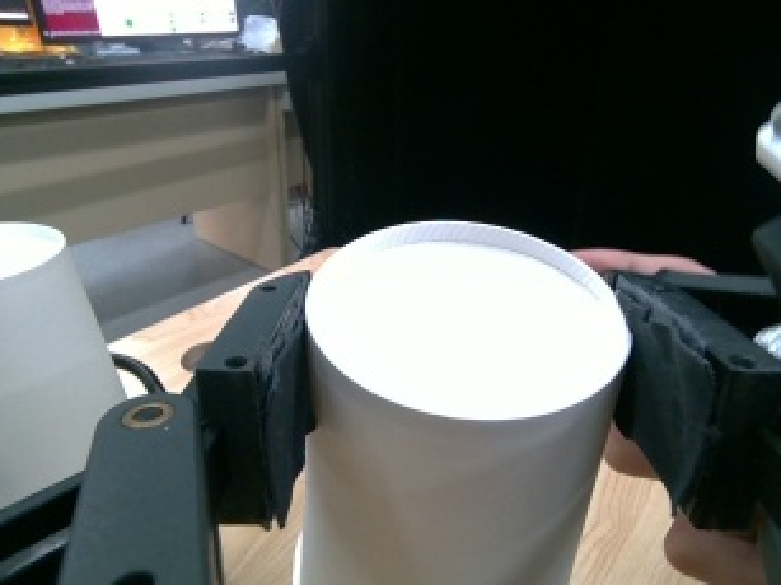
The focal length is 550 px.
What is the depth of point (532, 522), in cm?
9.1
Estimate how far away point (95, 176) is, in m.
1.45
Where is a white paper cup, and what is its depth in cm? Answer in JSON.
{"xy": [469, 334], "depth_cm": 9.4}
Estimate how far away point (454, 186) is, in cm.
125.5
